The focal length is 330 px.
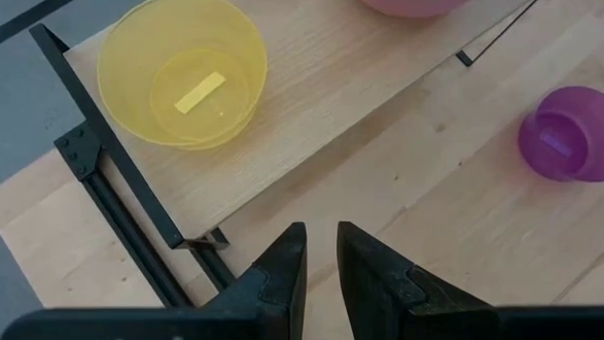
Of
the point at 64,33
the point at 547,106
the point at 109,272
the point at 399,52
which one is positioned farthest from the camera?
the point at 64,33

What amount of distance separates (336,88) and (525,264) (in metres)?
0.321

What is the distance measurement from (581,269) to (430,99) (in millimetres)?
272

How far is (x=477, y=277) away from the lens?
1.282 feet

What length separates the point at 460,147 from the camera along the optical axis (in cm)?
42.7

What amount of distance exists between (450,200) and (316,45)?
0.254 m

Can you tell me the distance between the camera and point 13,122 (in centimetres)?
127.0

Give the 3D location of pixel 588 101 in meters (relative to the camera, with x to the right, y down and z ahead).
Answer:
(0.352, -0.084, 0.415)

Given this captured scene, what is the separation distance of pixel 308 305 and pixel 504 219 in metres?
0.260

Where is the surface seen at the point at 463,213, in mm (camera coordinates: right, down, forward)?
(197, 53, 408)

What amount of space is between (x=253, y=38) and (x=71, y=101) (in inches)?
54.06

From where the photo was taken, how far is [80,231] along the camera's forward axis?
38.1 cm

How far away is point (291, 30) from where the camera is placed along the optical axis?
11.37 inches

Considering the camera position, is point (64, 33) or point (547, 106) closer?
point (547, 106)

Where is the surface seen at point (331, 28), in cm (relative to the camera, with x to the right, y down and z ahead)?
(2.6, -12.3, 29.1)

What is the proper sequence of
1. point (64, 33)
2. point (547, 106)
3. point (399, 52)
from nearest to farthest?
point (399, 52)
point (547, 106)
point (64, 33)

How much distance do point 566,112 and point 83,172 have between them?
0.602 m

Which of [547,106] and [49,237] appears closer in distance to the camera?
[49,237]

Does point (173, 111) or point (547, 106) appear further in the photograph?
point (547, 106)

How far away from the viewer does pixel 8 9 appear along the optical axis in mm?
1371

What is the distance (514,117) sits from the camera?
1.444ft

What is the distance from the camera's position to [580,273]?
15.66 inches

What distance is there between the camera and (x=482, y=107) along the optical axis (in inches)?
17.38
